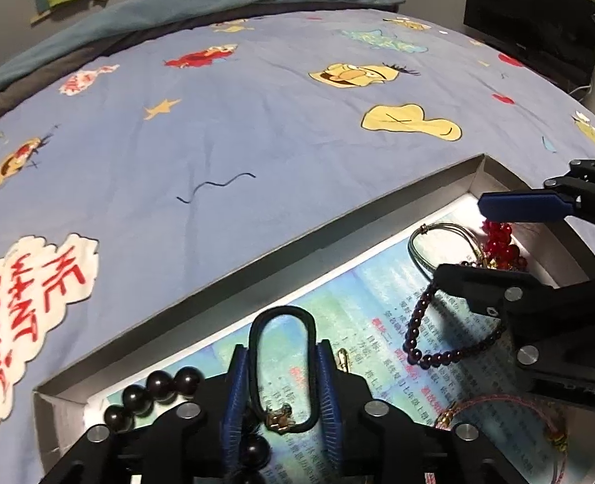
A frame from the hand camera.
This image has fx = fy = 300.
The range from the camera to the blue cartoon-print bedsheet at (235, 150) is 23 centimetres.
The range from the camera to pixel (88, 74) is 49 centimetres.
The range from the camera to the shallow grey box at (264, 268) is 13 centimetres.
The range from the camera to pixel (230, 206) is 19 centimetres.
